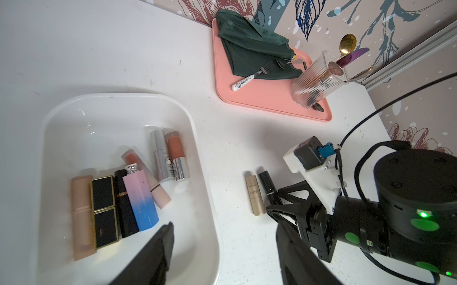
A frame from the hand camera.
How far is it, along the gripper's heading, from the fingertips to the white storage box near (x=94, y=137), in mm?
146mm
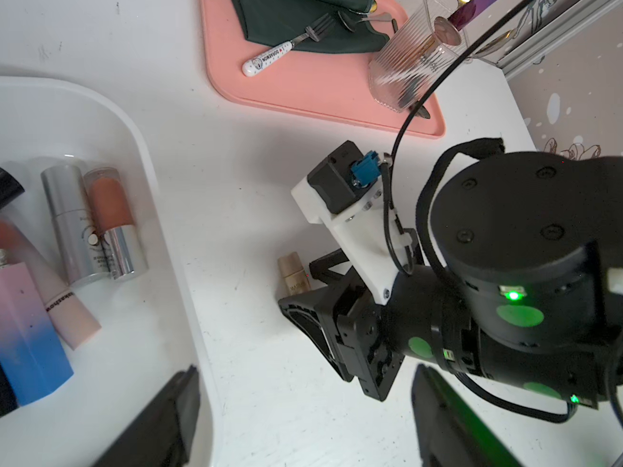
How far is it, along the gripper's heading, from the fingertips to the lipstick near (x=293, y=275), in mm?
163mm
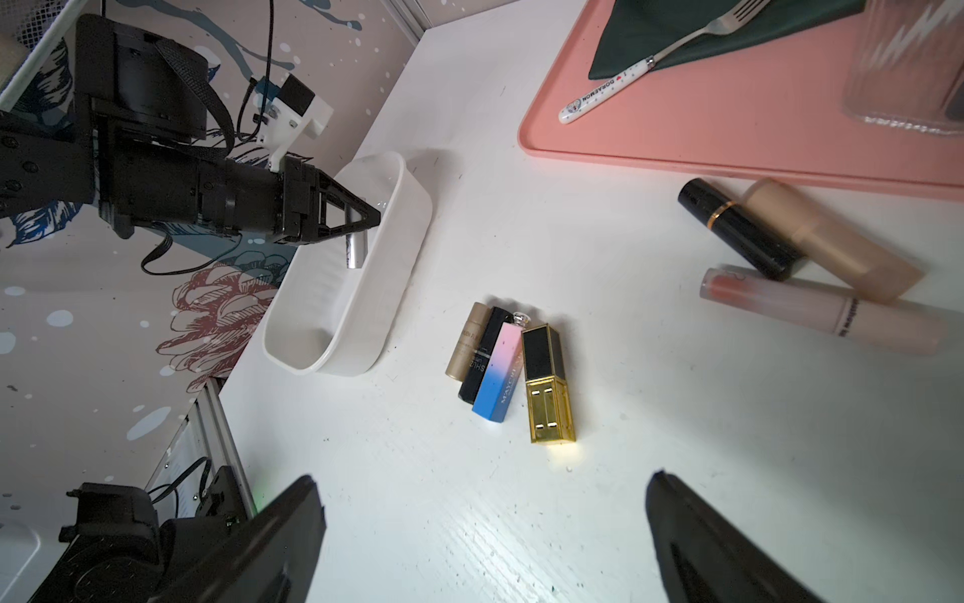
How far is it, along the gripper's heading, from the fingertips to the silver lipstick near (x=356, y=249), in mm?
296mm
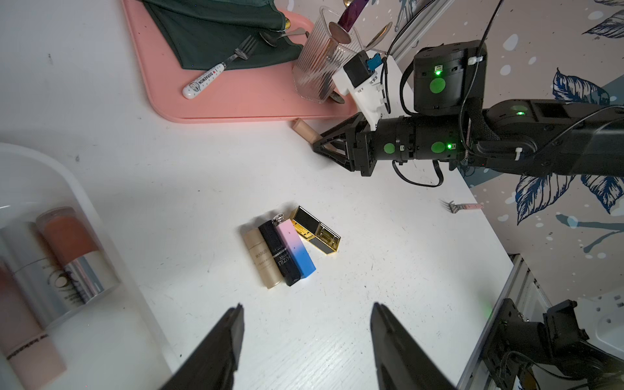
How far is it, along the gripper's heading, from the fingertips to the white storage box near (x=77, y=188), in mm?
74mm
